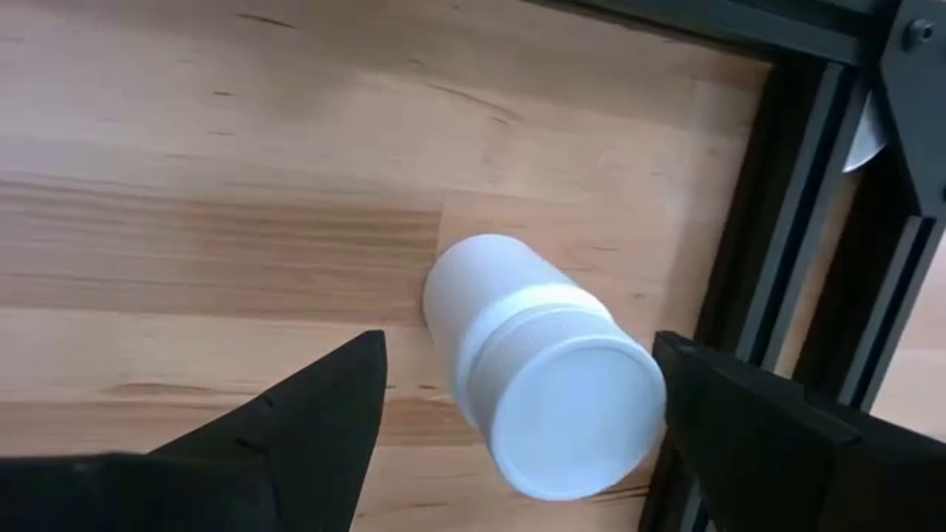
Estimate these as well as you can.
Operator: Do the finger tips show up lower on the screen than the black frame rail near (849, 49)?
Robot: Yes.
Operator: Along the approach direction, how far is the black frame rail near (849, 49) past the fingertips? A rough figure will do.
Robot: That'd be 7 centimetres.
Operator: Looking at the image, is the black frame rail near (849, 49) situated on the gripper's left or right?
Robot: Pretty sure it's right.
